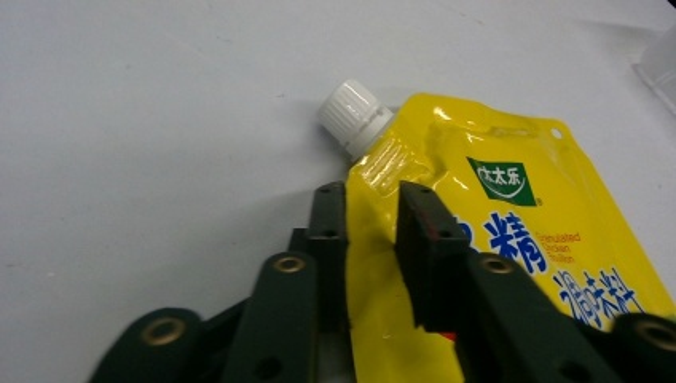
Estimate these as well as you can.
Of the spot at pixel (x=475, y=24) and the spot at pixel (x=11, y=184), the camera is closer to the spot at pixel (x=11, y=184).
From the viewpoint of this photo, the spot at pixel (x=605, y=82) is 261 millimeters away.
Between the spot at pixel (x=110, y=262) and the spot at pixel (x=605, y=82), the distance is 329 millimeters.
In this image, the depth of the spot at pixel (x=432, y=142) is roughly 121 millimeters.
The distance of the spot at pixel (x=475, y=24) from the spot at pixel (x=432, y=142) is about 152 millimeters.
